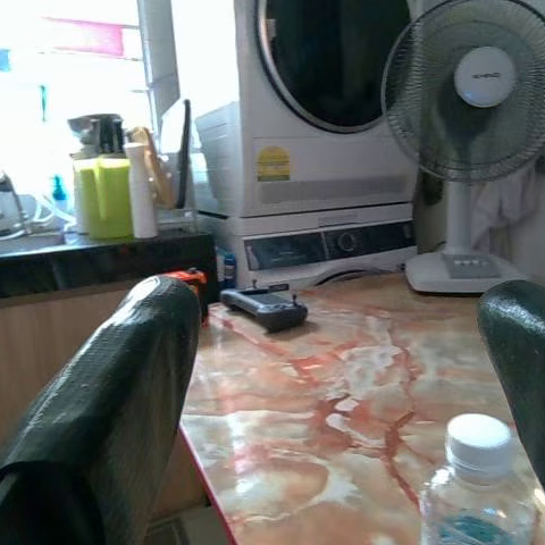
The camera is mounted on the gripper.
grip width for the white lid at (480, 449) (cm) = 3.2
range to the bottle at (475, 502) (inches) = 9.1
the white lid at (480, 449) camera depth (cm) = 22.6
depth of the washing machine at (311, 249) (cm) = 123.2
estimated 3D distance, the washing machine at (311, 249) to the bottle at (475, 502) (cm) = 101.9
